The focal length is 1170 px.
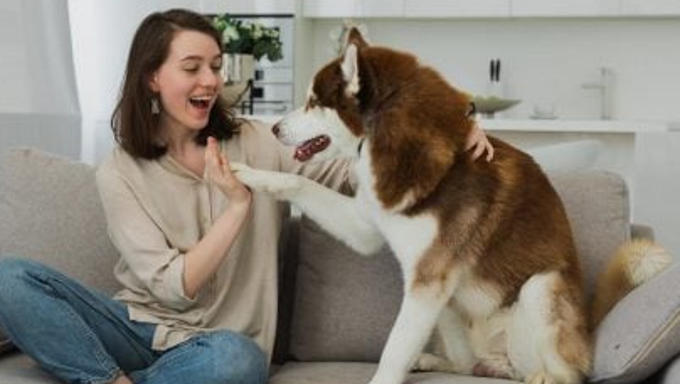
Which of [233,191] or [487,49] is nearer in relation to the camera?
[233,191]

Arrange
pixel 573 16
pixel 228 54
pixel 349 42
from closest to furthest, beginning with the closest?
pixel 349 42 → pixel 228 54 → pixel 573 16

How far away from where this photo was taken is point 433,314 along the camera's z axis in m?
2.23

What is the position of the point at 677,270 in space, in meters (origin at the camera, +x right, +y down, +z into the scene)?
(0.59, 0.14, 2.07)

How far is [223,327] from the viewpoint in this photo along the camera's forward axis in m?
2.35

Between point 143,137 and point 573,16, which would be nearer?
point 143,137

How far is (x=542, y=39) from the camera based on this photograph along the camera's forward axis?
6.32 m

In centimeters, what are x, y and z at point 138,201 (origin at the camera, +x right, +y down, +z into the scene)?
(-41, 2, 236)

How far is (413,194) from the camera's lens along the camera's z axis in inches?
87.8

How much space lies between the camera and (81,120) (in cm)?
520

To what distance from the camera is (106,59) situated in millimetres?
5400

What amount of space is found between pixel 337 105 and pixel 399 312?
44 centimetres

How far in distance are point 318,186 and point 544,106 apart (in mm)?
4075

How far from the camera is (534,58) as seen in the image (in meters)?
6.34

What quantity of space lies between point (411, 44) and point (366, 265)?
406cm

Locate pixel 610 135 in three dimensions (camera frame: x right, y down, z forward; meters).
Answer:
(1.36, -0.28, 6.02)

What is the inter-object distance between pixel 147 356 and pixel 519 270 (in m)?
0.74

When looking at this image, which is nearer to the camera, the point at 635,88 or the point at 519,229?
the point at 519,229

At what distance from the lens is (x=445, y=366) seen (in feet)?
7.98

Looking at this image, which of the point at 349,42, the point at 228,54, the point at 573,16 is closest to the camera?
the point at 349,42

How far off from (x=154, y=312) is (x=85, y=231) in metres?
0.34

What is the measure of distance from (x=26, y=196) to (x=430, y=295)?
0.96 metres

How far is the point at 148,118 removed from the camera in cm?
243
